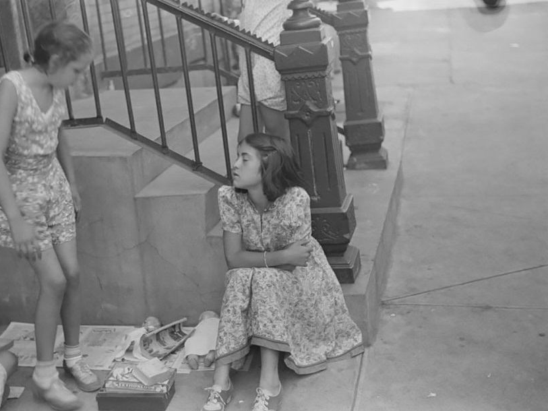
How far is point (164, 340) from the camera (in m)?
4.332
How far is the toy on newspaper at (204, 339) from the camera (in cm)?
420.3
